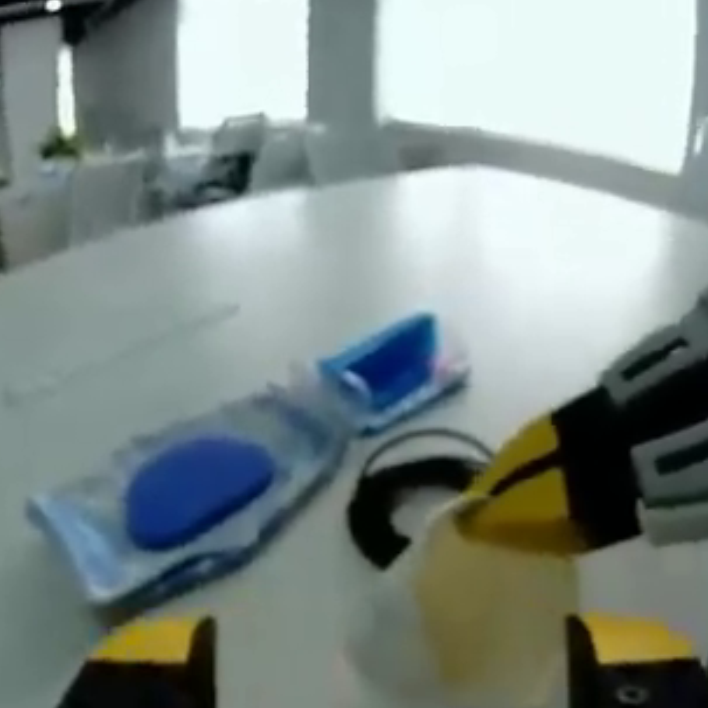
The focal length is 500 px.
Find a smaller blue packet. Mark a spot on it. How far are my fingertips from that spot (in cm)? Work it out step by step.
Where the fingertips would meet: at (376, 606), depth: about 12.4 cm
Smaller blue packet: at (403, 368), depth: about 42.2 cm
Forward = object depth - fingertip depth = 42.2 - 12.4 = 29.8 cm
Right of the fingertips: about 1.6 cm
Down from the fingertips: about -9.0 cm
Straight-line distance = sqrt(forward^2 + right^2 + down^2) = sqrt(29.8^2 + 1.6^2 + (-9.0)^2) = 31.2 cm
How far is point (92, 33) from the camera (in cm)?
361.7
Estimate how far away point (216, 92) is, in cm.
323.5
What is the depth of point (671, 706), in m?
0.066
